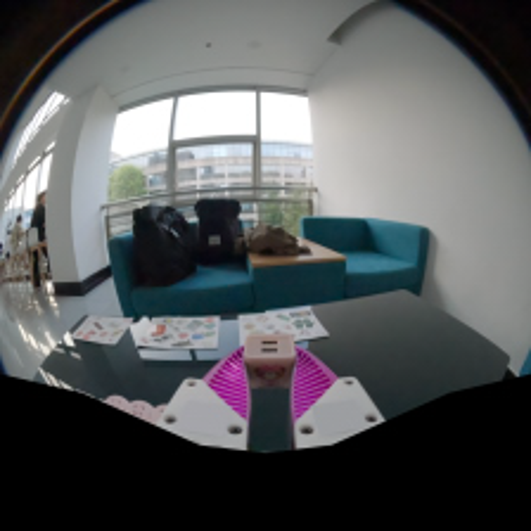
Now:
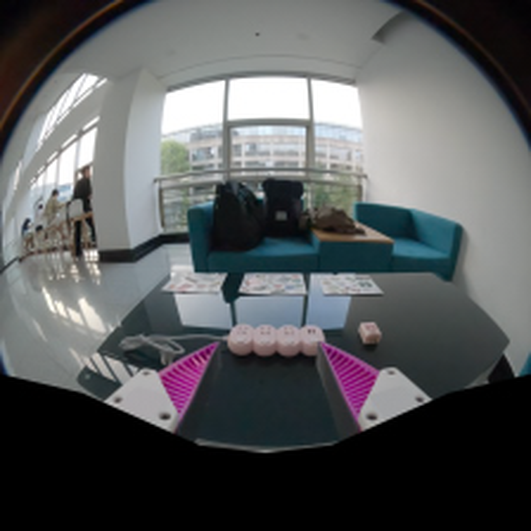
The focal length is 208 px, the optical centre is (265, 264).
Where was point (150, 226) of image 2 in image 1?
[98, 256]
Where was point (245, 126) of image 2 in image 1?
[192, 146]
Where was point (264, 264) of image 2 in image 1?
[190, 299]
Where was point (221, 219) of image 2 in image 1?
[141, 249]
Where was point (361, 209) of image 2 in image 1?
[308, 224]
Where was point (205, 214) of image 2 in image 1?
[124, 245]
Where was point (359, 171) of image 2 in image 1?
[310, 186]
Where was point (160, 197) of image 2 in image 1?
[107, 226]
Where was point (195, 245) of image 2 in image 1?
[118, 280]
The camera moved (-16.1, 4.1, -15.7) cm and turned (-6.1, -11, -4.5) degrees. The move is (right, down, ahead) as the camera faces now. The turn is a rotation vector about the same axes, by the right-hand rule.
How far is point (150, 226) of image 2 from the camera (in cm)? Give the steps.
Same point in image 1: (98, 256)
Lens distortion: too large to triangulate
Estimated depth ≈ 284.7 cm
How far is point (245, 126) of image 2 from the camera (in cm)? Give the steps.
Same point in image 1: (192, 146)
Lens distortion: too large to triangulate
Estimated depth ≈ 271.2 cm
